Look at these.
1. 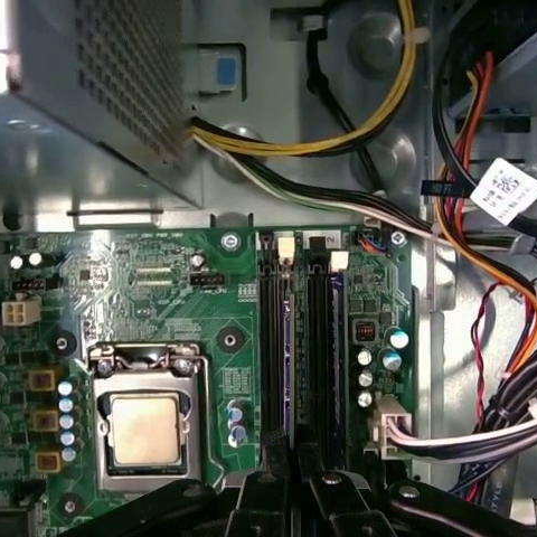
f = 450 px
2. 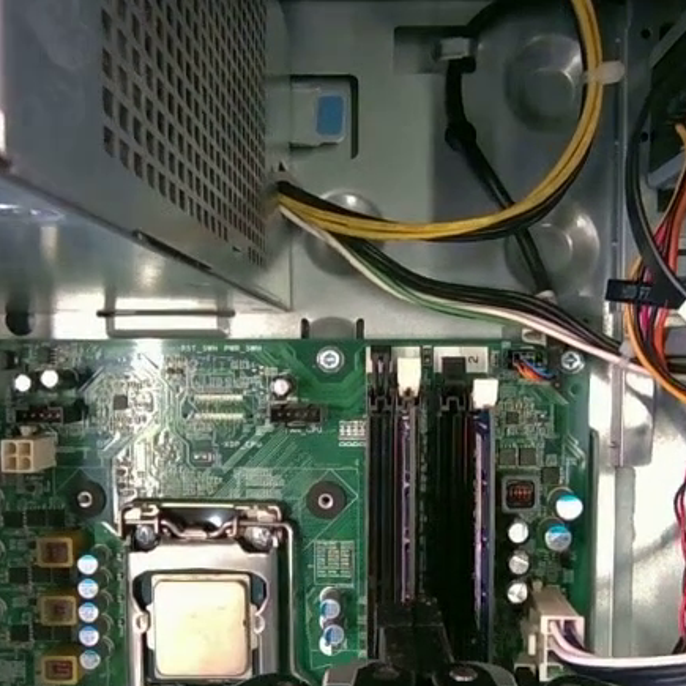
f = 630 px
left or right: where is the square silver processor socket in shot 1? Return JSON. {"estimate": "left"}
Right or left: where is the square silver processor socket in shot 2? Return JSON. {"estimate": "left"}
